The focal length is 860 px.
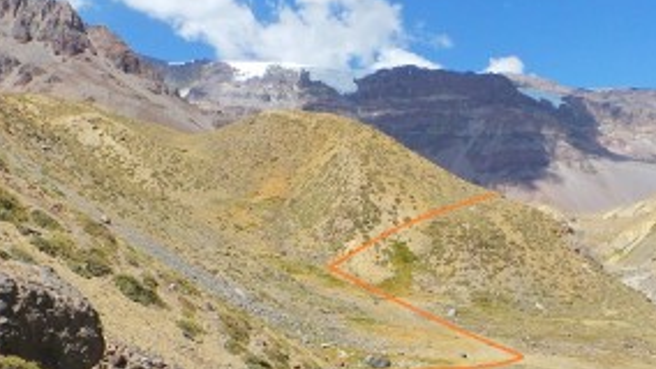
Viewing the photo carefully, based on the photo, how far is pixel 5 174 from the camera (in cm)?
4112

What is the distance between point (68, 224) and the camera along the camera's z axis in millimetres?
37410

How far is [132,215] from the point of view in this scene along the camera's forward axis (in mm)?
70500

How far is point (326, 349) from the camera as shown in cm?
5025

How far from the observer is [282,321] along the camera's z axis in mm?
56221

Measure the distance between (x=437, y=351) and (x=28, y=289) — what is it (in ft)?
133

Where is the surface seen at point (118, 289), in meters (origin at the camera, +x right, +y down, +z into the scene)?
(-7.64, 3.91, 32.10)

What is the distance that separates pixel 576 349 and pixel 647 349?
24.1 ft

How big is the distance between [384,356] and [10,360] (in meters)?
35.2

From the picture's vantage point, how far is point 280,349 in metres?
35.1

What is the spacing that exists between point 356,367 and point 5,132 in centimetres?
3474

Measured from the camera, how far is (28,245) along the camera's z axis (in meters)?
31.9

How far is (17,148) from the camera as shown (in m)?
62.7

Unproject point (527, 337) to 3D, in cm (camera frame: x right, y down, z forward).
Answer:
(1816, 1395, 7581)

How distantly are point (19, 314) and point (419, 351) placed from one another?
39490 millimetres

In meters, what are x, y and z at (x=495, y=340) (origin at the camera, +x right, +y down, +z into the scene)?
(14.63, 13.61, 73.06)

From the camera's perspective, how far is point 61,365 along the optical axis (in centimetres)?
2337

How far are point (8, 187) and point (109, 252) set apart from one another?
19.4 feet
